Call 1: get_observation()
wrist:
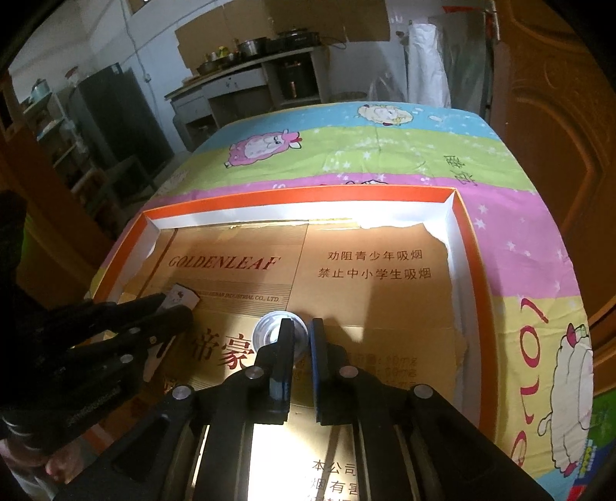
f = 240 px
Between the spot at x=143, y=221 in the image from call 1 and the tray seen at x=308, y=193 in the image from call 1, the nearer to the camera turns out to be the tray seen at x=308, y=193 in the image from call 1.
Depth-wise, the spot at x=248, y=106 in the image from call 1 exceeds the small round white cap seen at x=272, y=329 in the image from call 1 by 138.5cm.
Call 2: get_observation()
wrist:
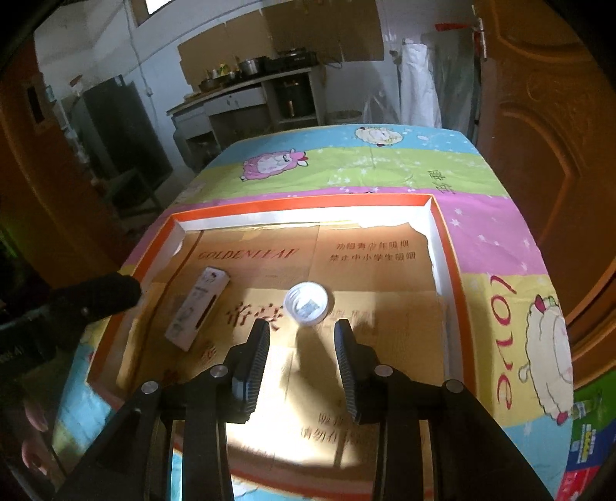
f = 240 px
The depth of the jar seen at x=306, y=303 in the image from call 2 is 16.4cm.
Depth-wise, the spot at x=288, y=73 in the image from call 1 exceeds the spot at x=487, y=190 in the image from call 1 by 101.8cm.
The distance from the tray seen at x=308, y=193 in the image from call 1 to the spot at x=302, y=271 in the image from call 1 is 5.7cm.
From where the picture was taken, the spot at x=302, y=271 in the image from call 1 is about 15.9cm away.
